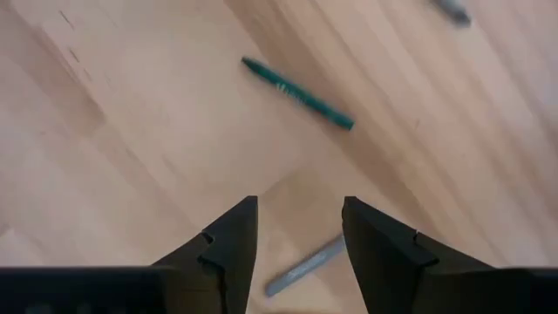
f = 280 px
Query: Do we move right or left to line up with the grey-blue crayon seen at column 332, row 249?
Result: right
Query: Current distance from fingertips to the green pen?
Result: 10.7 cm
Query: Point the gripper at the grey-blue crayon seen at column 332, row 249: going by the camera picture, up or down?
Result: down
